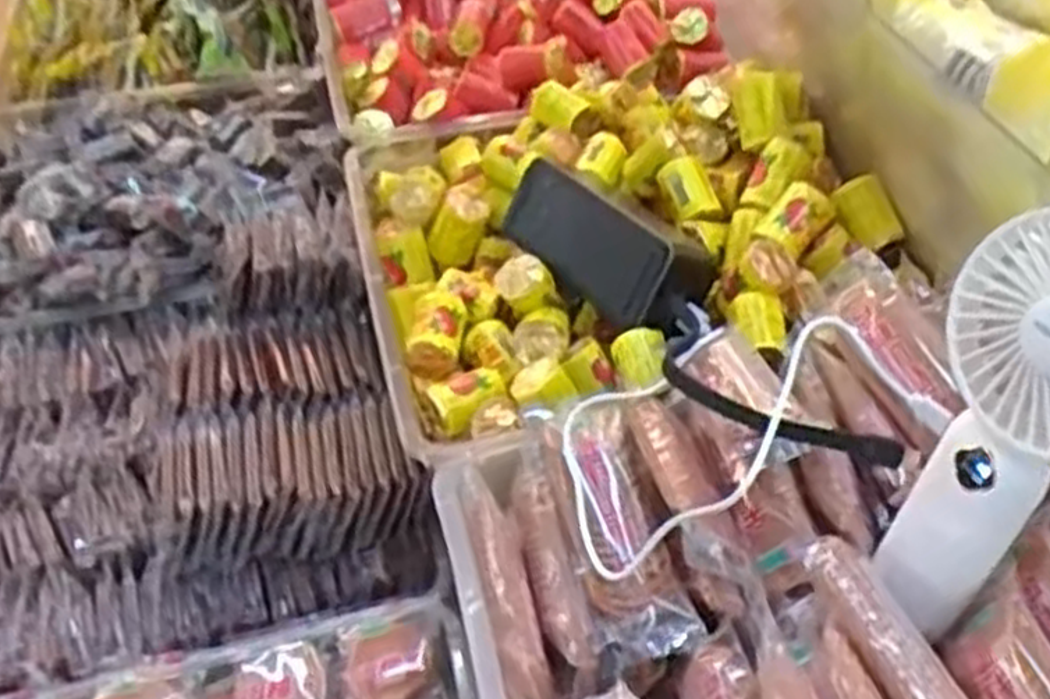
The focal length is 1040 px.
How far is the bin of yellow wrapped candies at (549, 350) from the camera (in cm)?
61.9
